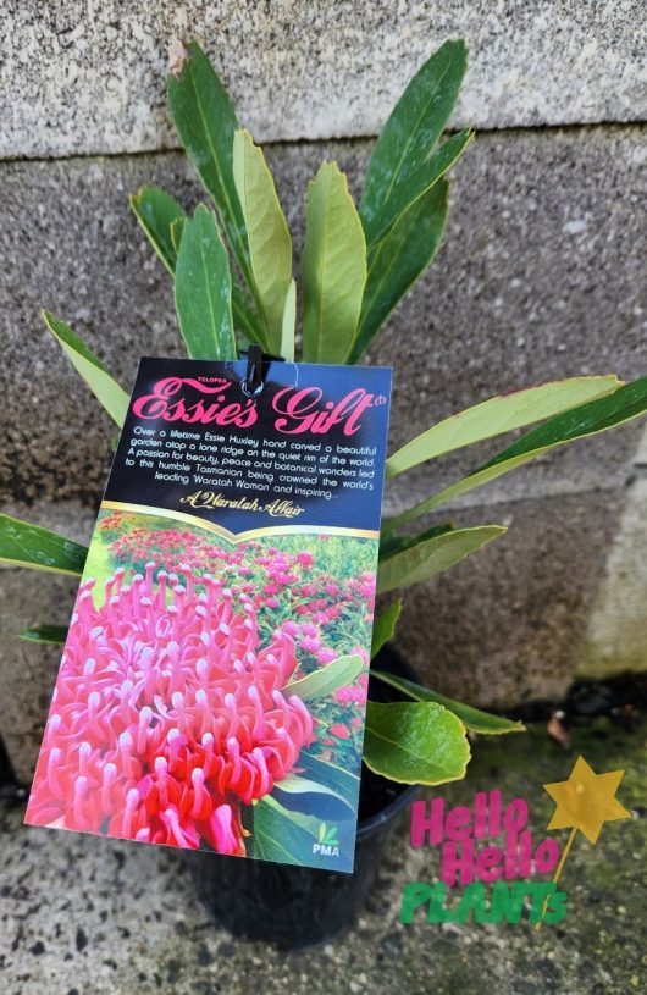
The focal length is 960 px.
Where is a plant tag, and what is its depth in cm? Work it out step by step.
Pixel: (227, 618)
Edge pixels: (180, 845), (275, 361)
Apparent span = sqrt((275 - 180)^2 + (845 - 361)^2) = 493 px
Real span: about 12.5 cm
Depth = focal length * real span / apparent span = 960 * 12.5 / 493 = 24.3 cm
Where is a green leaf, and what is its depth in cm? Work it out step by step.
Pixel: (209, 142)
Edge pixels: (189, 44), (250, 286)
Apparent span = sqrt((250 - 189)^2 + (286 - 44)^2) = 250 px
Real span: about 7.8 cm
Depth = focal length * real span / apparent span = 960 * 7.8 / 250 = 30.0 cm
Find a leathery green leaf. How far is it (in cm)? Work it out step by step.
Pixel: (499, 418)
Edge pixels: (387, 462), (614, 376)
Apparent span = sqrt((614 - 387)^2 + (462 - 376)^2) = 243 px
Real span: about 6.3 cm
Depth = focal length * real span / apparent span = 960 * 6.3 / 243 = 24.9 cm
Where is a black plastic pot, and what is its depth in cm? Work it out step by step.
Pixel: (305, 888)
Edge pixels: (244, 937), (415, 675)
Apparent span = sqrt((415 - 244)^2 + (937 - 675)^2) = 313 px
Real span: about 11.6 cm
Depth = focal length * real span / apparent span = 960 * 11.6 / 313 = 35.6 cm
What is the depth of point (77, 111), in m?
0.318
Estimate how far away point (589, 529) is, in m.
0.451
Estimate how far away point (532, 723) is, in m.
0.497
